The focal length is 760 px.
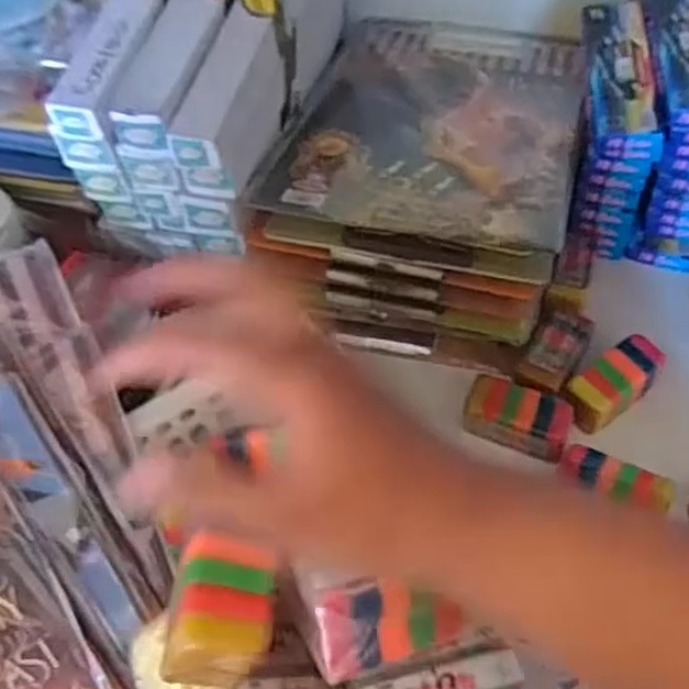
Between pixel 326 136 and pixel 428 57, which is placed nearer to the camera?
pixel 326 136

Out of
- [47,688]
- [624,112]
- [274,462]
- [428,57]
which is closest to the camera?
[274,462]

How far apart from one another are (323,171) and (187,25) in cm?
14.3

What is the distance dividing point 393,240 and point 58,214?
0.282 metres

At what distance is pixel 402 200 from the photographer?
23.58 inches

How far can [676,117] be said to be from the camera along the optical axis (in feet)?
1.975

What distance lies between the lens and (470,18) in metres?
0.835

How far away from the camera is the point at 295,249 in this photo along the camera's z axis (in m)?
0.612

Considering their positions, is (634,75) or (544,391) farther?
(634,75)

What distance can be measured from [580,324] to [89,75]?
411 millimetres

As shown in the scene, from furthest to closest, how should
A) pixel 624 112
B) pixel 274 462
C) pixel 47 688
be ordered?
pixel 624 112, pixel 47 688, pixel 274 462

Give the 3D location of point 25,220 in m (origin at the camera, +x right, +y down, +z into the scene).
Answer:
(-0.246, -0.095, 0.632)

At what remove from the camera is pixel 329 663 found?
1.026 feet

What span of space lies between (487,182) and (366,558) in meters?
0.416

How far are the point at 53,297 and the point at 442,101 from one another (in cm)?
43.6

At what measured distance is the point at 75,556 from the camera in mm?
369

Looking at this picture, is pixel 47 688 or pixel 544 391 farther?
pixel 544 391

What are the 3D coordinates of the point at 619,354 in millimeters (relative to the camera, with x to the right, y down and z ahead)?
(216, 8, 581)

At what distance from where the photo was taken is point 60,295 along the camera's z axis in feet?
1.393

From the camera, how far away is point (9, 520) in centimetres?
35.5

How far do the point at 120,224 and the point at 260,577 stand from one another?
0.416 meters

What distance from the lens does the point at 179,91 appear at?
1.848 feet

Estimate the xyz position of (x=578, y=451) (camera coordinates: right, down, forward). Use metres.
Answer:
(0.168, 0.077, 0.530)
